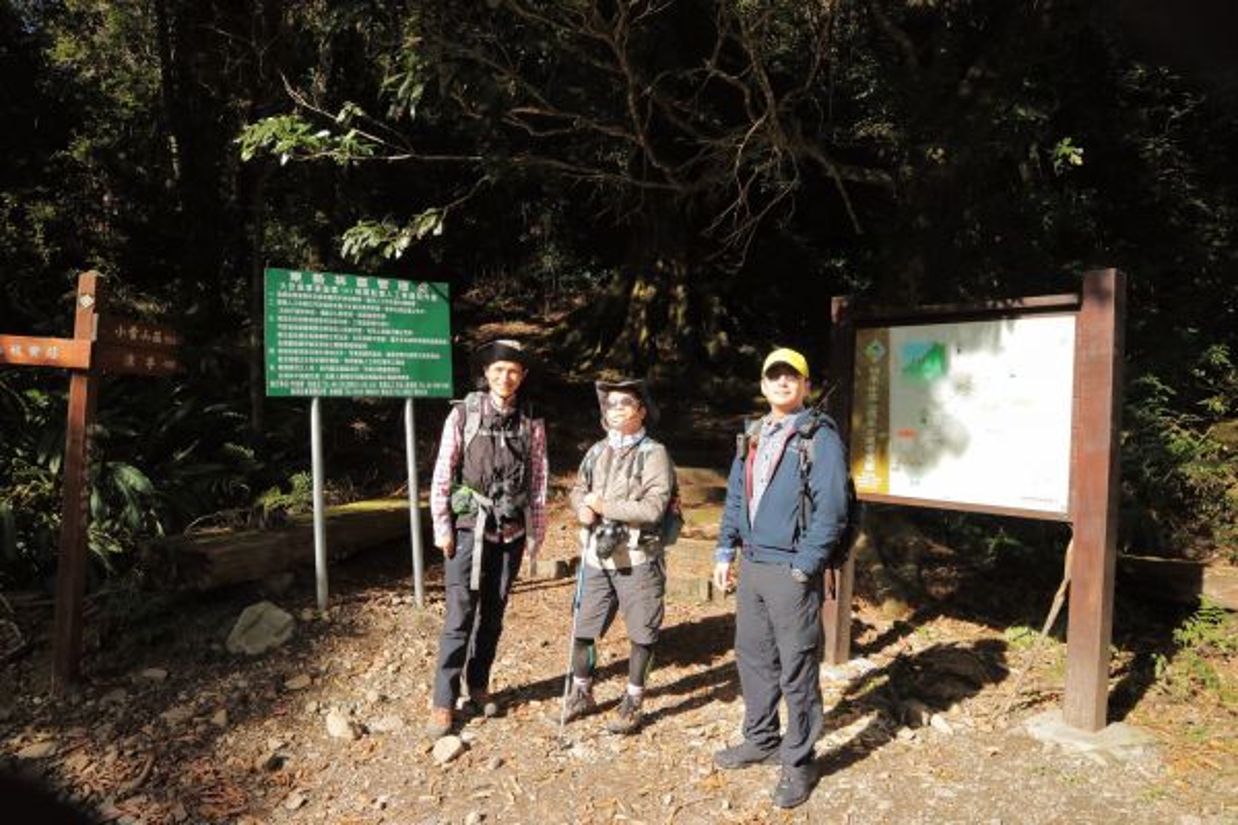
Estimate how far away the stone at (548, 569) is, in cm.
700.0
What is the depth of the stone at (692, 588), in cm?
654.7
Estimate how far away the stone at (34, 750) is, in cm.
418.4
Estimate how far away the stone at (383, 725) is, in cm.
449.2
